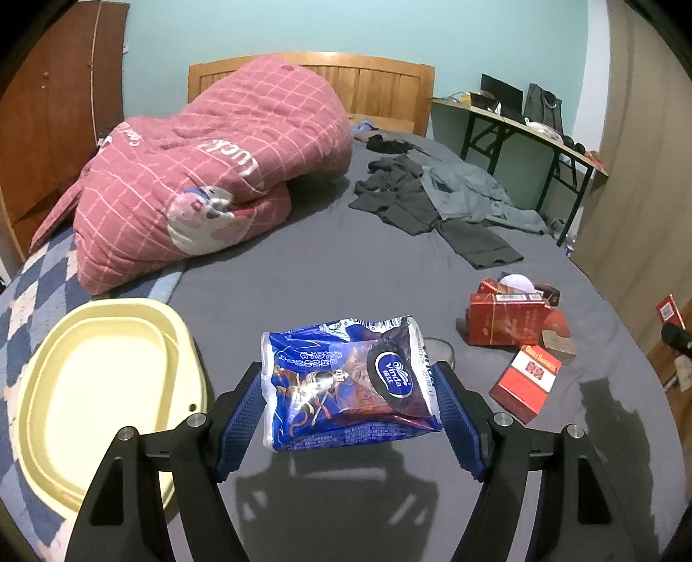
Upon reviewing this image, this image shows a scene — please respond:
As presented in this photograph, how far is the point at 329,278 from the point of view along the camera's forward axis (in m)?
0.36

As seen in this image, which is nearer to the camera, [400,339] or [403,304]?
[400,339]

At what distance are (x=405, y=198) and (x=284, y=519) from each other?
20.53 inches

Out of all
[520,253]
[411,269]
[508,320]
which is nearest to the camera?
[508,320]

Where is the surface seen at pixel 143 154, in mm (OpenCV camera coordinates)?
(-427, -275, 406)

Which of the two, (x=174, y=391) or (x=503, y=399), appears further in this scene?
(x=503, y=399)

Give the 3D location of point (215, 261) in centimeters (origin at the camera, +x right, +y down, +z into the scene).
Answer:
(-19.6, -3.1, 37.2)

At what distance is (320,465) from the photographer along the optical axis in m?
0.18

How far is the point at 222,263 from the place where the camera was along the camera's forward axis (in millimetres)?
371

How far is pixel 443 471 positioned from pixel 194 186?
408 mm

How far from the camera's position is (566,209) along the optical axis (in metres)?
1.45

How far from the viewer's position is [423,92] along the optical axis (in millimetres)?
1260

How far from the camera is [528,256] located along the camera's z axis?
1.446 feet

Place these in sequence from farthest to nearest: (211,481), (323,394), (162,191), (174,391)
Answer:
1. (162,191)
2. (174,391)
3. (323,394)
4. (211,481)

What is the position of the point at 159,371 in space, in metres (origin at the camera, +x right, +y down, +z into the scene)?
(-0.194, 0.090, 0.221)

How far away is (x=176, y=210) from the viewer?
11.11 inches

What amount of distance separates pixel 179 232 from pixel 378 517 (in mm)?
379

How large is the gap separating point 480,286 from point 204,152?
39.3cm

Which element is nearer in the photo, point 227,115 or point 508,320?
point 508,320

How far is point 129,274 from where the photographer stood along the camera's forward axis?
0.29m

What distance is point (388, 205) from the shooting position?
1.646 ft

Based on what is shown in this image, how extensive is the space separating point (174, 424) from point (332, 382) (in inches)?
6.29

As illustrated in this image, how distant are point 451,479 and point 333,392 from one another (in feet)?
0.57
